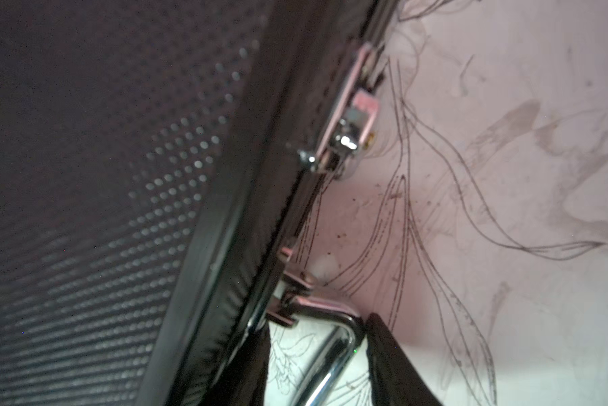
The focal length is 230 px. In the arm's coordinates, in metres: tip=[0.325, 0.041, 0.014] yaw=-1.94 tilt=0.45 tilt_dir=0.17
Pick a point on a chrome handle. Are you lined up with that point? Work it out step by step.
Chrome handle: pixel (333, 351)
Spot straight below the gripper: (323, 319)
Gap right in the picture ≈ 0.005 m
Gap up in the picture ≈ -0.013 m
Picture right, in the arm's axes = (cos(yaw), sin(yaw)) = (cos(-1.94), sin(-1.94)) = (-0.361, -0.933)
Picture up, in the arm's axes = (-sin(yaw), cos(yaw)) = (0.933, -0.361)
Move = gap right × picture right + gap up × picture up = 0.005 × (-0.361, -0.933) + (-0.013) × (0.933, -0.361) = (-0.014, 0.000) m
Goal = tip + move = (0.325, 0.041) + (-0.014, 0.000) = (0.311, 0.041) m
Distance to move = √((-0.014)² + 0.000²) = 0.014 m
Lined up (within 0.02 m)? 0.014 < 0.02, so yes
